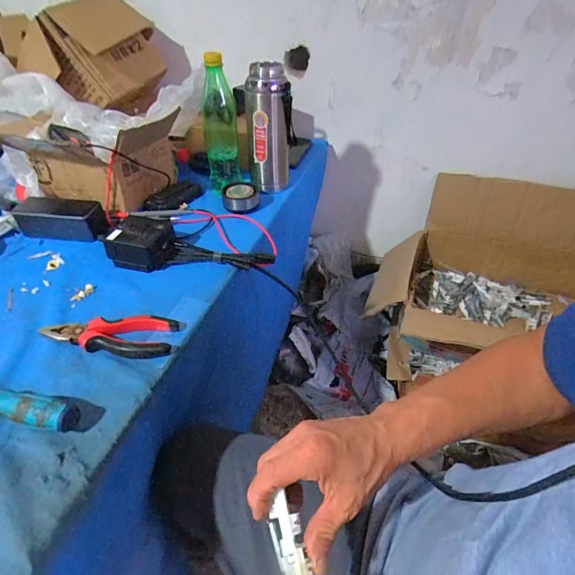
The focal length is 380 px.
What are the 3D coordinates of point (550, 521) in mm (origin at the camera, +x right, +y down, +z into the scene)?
(168, 149, 240)

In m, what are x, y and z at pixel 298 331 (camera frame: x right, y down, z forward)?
(0.032, 0.128, 1.097)

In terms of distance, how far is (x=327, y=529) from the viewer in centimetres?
29.1

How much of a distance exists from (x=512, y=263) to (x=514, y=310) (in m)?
0.12

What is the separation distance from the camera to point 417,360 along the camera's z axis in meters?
0.92

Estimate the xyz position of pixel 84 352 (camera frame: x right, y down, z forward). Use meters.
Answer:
(-0.234, 0.075, 0.437)

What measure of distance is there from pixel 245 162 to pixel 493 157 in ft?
2.10

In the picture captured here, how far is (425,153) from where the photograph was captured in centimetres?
94.7

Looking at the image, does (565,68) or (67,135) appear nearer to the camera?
(67,135)

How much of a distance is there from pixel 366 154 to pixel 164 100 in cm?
53.2

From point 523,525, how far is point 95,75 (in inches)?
38.34

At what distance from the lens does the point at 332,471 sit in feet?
0.96

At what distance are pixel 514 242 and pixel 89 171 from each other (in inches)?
37.42

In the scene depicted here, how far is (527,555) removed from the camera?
0.23 meters

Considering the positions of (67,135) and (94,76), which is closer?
(67,135)

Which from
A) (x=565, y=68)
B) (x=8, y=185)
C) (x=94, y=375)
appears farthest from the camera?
(x=565, y=68)

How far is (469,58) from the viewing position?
2.541ft

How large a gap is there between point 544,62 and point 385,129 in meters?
0.34

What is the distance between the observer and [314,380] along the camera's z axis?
44.09 inches

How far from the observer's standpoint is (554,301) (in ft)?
3.09

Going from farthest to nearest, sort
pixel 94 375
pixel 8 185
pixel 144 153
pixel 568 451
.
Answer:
pixel 8 185 → pixel 144 153 → pixel 94 375 → pixel 568 451

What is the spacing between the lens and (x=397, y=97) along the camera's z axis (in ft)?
2.89

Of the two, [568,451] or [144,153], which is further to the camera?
[144,153]
